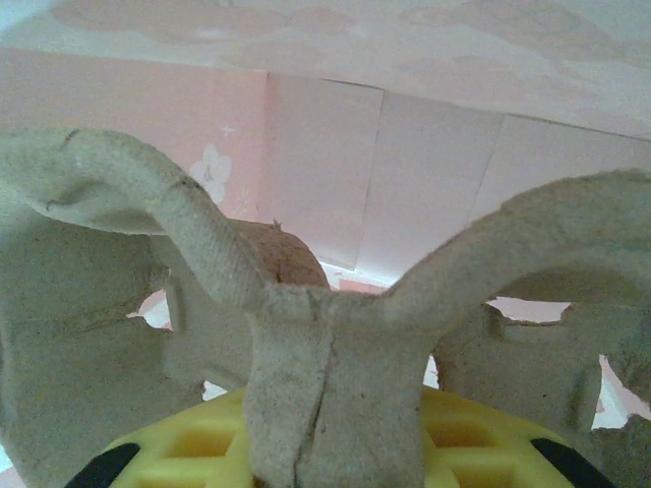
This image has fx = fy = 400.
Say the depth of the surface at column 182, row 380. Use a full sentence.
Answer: Looking through the camera, the surface at column 182, row 380 is about 12.6 centimetres away.
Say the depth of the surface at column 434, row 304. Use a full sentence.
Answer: Looking through the camera, the surface at column 434, row 304 is about 5.5 centimetres away.
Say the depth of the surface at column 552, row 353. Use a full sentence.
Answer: Looking through the camera, the surface at column 552, row 353 is about 9.5 centimetres away.
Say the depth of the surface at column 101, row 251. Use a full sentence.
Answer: Looking through the camera, the surface at column 101, row 251 is about 11.1 centimetres away.
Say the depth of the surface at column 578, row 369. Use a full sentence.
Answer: Looking through the camera, the surface at column 578, row 369 is about 9.6 centimetres away.
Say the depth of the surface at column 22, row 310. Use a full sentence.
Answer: Looking through the camera, the surface at column 22, row 310 is about 10.4 centimetres away.
